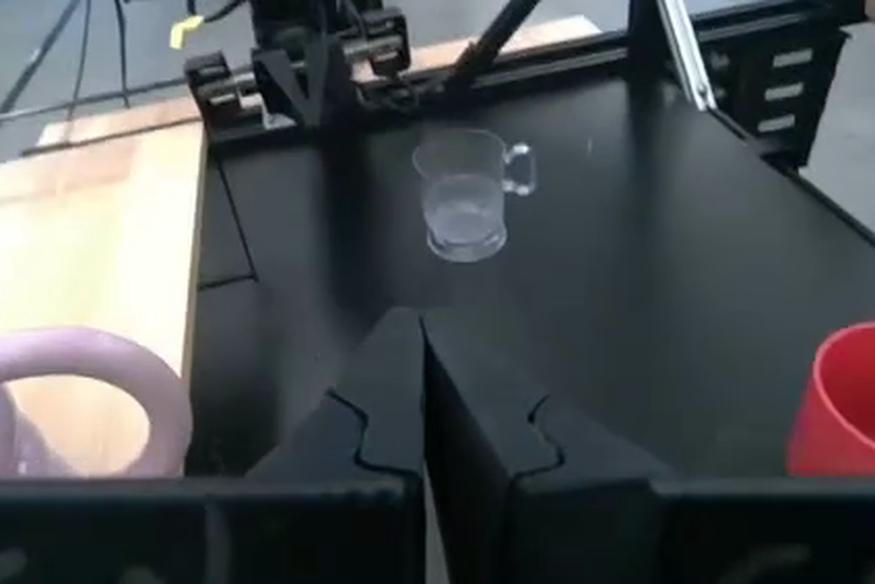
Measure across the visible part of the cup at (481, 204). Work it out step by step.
Actual size: about 10.4 cm
Opposite edges: (468, 130), (490, 254)
Size in the image = sqrt((490 - 468)^2 + (254 - 130)^2) = 126 px
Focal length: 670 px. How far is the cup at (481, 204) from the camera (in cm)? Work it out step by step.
Distance = focal length * actual size / size in the image = 670 * 10.4 / 126 = 55.3 cm
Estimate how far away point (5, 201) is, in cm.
46.8
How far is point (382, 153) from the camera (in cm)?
71.5
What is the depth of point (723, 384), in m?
0.425
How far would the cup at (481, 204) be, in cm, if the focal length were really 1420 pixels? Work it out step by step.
Distance = focal length * actual size / size in the image = 1420 * 10.4 / 126 = 117.2 cm
